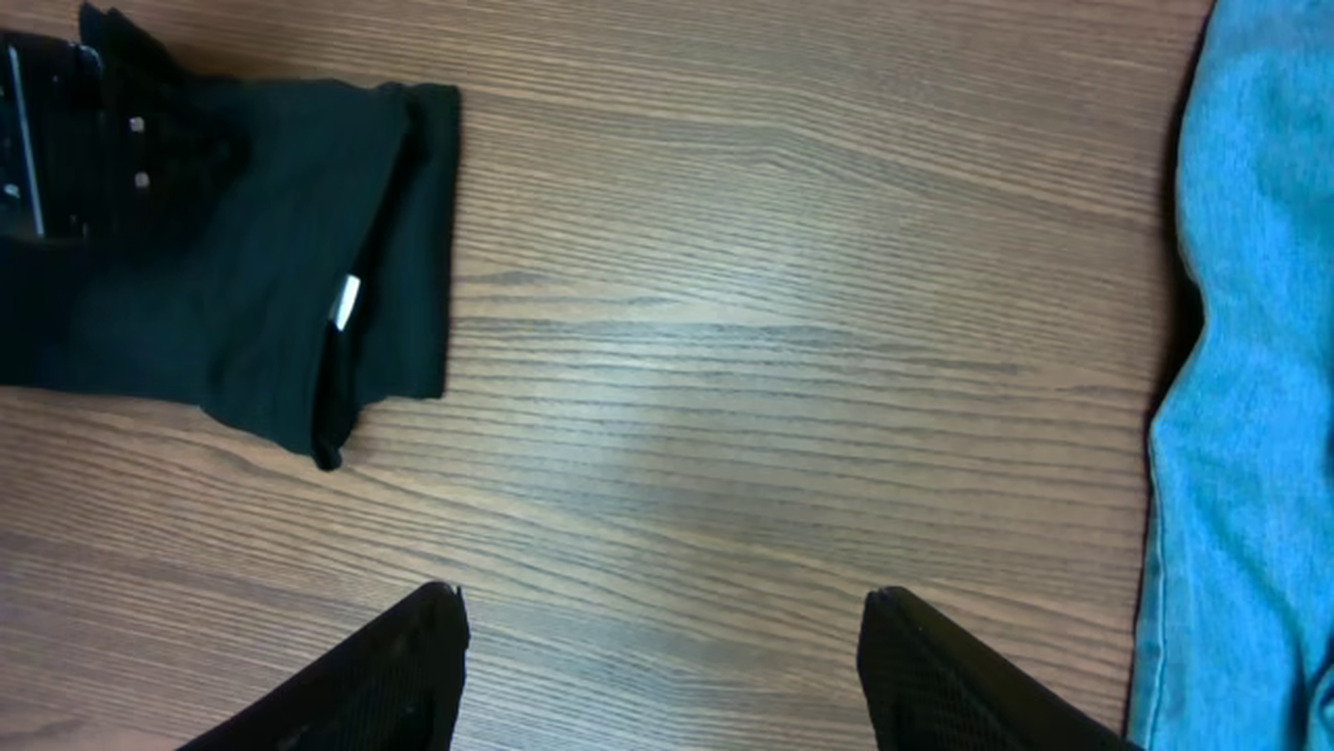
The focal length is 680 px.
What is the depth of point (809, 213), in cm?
36.2
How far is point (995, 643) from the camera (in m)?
0.352
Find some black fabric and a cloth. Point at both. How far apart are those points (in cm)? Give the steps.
Black fabric: pixel (178, 322), depth ≈ 35.5 cm
Cloth: pixel (1234, 639), depth ≈ 33.6 cm
Difference across the image ≈ 56.7 cm
Depth difference = 35.5 - 33.6 = 1.9 cm
Total distance = √(difference across the image² + depth difference²) = √(56.7² + 1.9²) = 56.7 cm
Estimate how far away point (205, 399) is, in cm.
36.0
